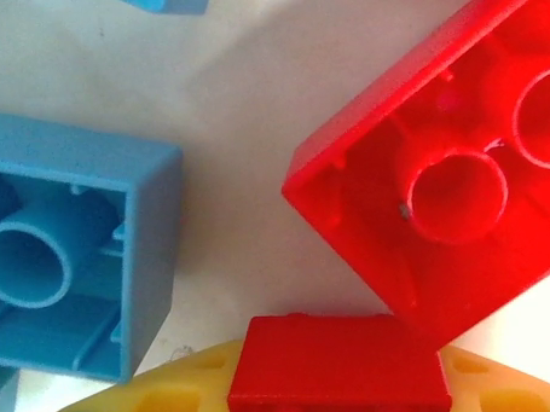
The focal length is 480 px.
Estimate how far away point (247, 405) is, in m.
0.064
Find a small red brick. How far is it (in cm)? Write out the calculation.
Pixel: (337, 372)
Endpoints: (229, 397), (449, 397)
Span in the image = 449 - 229 = 220 px
Real span ≈ 3.0 cm
Distance = focal length × real span / span in the image = 480 × 3.0 / 220 = 6.5 cm
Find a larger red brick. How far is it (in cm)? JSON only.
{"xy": [508, 129], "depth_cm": 5.7}
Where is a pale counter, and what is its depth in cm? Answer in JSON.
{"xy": [261, 57], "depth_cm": 7.5}
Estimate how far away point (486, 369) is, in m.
0.080
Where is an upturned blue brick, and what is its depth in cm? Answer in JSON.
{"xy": [61, 251], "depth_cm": 6.3}
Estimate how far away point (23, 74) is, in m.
0.077
